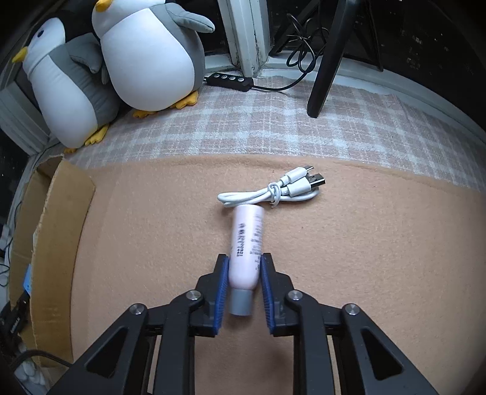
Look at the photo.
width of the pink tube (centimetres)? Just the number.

1.9

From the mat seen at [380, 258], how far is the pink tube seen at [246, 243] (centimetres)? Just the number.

10.5

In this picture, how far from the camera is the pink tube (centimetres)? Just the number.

11.5

